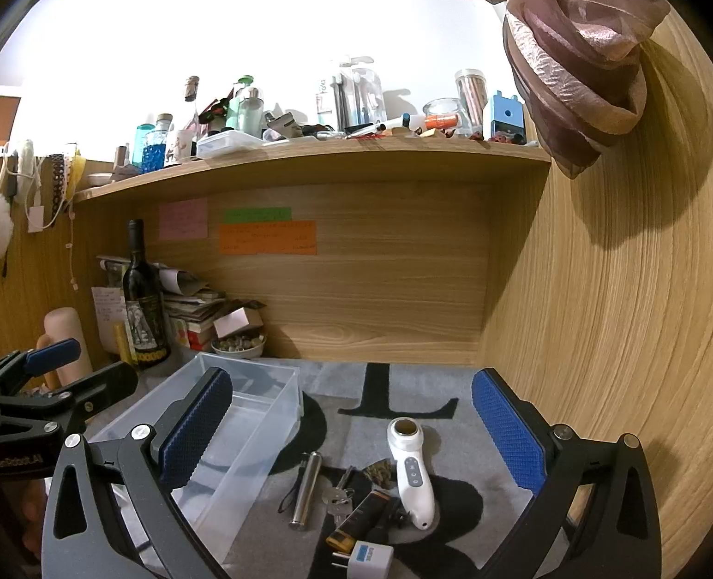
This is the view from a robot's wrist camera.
1. what's the real distance pixel x=446, y=146 to pixel x=506, y=253
(Unit: mm) Tell me briefly.
It comes to 217 mm.
2. Depth estimate for pixel x=197, y=263, please. (Unit: mm) Tell me briefly.
I'd say 547 mm.
3. Between pixel x=445, y=71 and pixel x=309, y=177, what's the distance? (Unit: mm) Tell me briefly.
The distance is about 360 mm.
